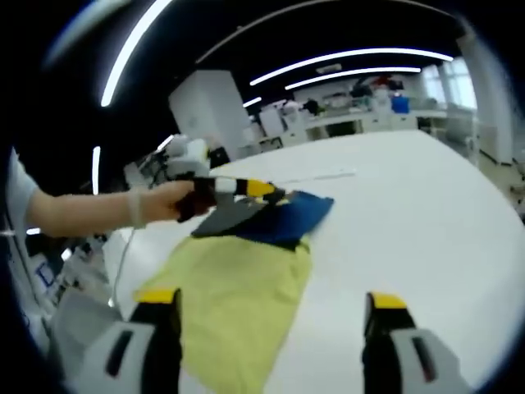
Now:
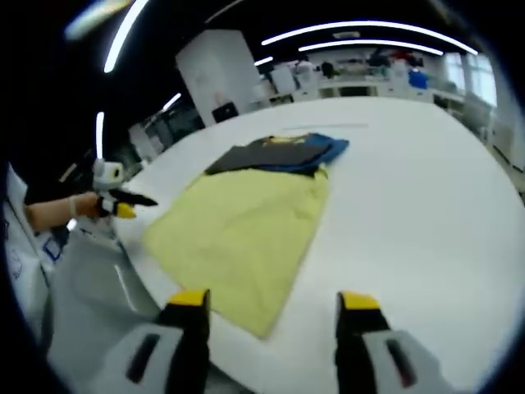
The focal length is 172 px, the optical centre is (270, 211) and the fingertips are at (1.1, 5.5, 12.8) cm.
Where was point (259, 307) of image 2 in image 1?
[243, 385]
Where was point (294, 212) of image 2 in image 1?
[275, 293]
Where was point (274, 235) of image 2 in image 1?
[255, 319]
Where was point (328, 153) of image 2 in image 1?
[311, 219]
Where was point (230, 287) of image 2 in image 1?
[216, 366]
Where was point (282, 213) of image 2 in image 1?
[263, 295]
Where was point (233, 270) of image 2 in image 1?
[218, 351]
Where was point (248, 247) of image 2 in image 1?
[231, 329]
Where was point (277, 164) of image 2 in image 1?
[260, 234]
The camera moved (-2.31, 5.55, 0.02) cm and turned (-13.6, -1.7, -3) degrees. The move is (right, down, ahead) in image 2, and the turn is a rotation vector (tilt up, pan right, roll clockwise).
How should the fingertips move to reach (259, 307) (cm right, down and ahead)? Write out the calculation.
Same point in image 1: (243, 385)
Lens distortion: too large to triangulate
Depth ≈ 14.5 cm
Right of the camera ≈ -1.0 cm
Down from the camera ≈ 9.1 cm
Offset = (right, down, depth) - fingertips = (-1.0, 9.1, 14.5) - (1.1, 5.5, 12.8) = (-2.1, 3.6, 1.7) cm
Between the fingers? no
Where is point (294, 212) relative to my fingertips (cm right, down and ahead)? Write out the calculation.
Same point in image 1: (275, 293)
Lens distortion: too large to triangulate
Depth ≈ 22.3 cm
Right of the camera = (x - centre x) · depth / focal length = (294 - 270) · 22.3 / 172 = 3.1 cm
Down from the camera = (y - centre y) · depth / focal length = (212 - 211) · 22.3 / 172 = 0.1 cm
Offset = (right, down, depth) - fingertips = (3.1, 0.1, 22.3) - (1.1, 5.5, 12.8) = (2.0, -5.4, 9.5) cm
Between the fingers? no
